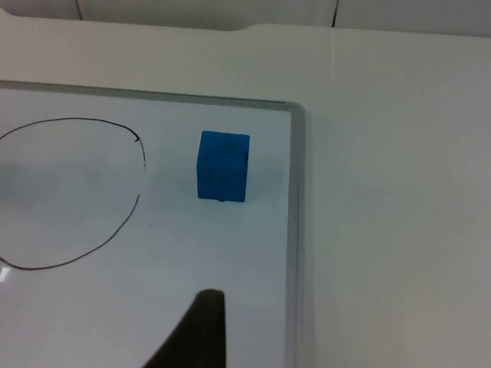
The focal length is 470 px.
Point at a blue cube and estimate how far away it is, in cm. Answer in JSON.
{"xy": [222, 165], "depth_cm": 44.2}
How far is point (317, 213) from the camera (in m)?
0.477
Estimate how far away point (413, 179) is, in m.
0.511
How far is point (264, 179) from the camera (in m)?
0.502
